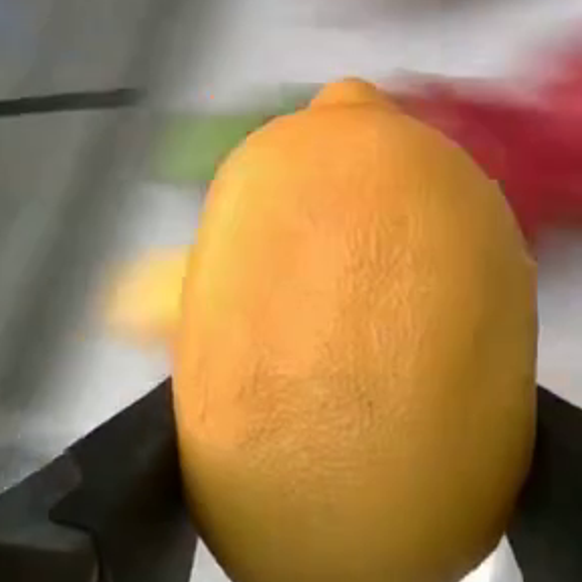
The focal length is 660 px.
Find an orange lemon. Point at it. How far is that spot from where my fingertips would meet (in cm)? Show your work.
Where the fingertips would meet: at (346, 407), depth: about 11.0 cm
Orange lemon: at (358, 366), depth: about 7.4 cm
Forward = object depth - fingertip depth = 7.4 - 11.0 = -3.6 cm
Right of the fingertips: about -0.2 cm
Down from the fingertips: about -1.1 cm
Distance = sqrt(forward^2 + right^2 + down^2) = sqrt((-3.6)^2 + (-0.2)^2 + (-1.1)^2) = 3.8 cm
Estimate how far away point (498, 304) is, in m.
0.08
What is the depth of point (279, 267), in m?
0.08
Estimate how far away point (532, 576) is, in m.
0.09
